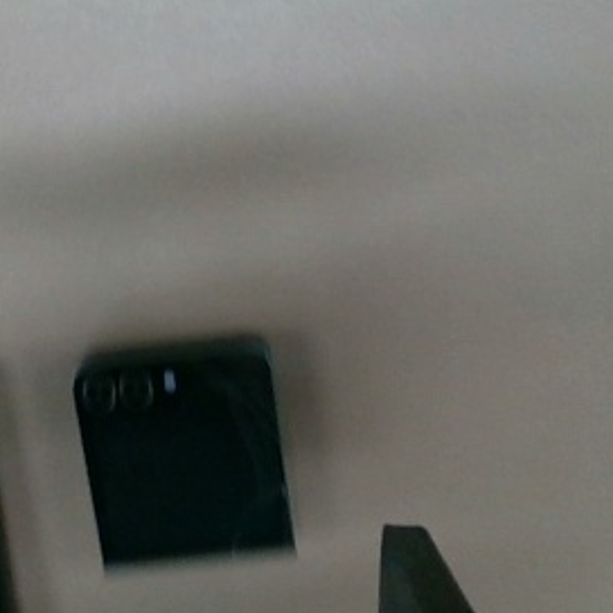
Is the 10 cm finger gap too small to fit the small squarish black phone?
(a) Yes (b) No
(b) No
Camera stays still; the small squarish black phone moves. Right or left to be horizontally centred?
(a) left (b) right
(b) right
